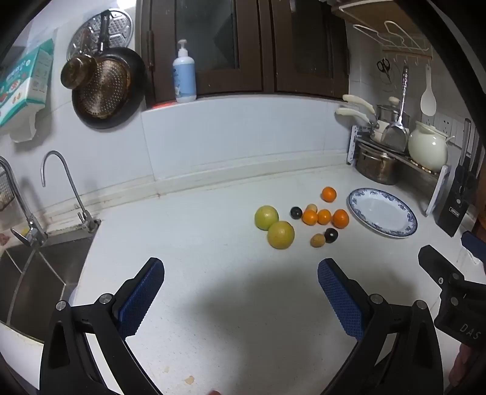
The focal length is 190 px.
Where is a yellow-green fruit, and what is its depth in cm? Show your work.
Location: (281, 235)
Edges: (280, 221), (280, 249)
Span in pixels = 249 - 221 = 28 px
Physical span: about 4.8 cm
Distance from the camera = focal length * physical span / span in pixels = 190 * 4.8 / 28 = 32.6 cm
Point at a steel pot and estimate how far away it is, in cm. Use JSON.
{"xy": [375, 163], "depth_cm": 50.6}
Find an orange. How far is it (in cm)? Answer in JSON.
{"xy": [340, 218], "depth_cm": 34.5}
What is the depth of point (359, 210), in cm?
38.9
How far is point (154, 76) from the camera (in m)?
0.391
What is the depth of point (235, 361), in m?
0.168
